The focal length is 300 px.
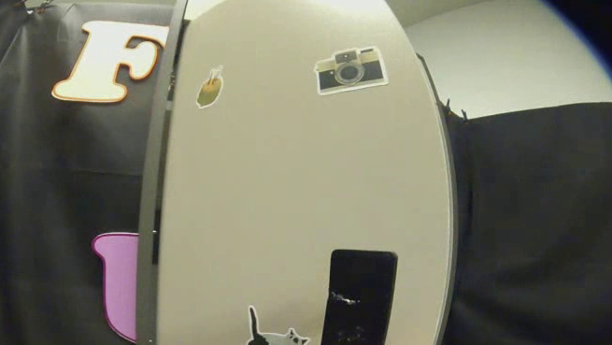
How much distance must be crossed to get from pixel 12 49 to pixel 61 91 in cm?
25.0

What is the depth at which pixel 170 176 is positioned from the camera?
266 mm

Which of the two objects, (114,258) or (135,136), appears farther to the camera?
(135,136)

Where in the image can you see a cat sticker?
(277, 344)

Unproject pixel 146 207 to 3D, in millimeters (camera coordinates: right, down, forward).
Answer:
(-151, 34, 254)

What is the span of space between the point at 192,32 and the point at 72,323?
2.111ft

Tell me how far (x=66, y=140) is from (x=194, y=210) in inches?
18.00

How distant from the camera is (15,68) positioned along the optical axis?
1.372 feet

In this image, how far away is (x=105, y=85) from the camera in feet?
1.746

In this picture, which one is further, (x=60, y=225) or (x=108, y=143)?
(x=108, y=143)

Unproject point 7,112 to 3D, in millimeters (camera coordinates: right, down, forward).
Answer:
(-594, -206, 394)

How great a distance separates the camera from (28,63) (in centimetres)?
44.2

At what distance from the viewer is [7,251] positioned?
1.106ft

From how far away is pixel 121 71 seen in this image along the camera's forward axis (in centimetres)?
56.2

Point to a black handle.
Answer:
(357,319)

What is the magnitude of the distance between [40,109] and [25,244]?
33.5 cm

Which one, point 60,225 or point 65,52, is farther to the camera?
point 65,52

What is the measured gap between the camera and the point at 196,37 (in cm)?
31.9

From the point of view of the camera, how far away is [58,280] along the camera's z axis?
1.303ft
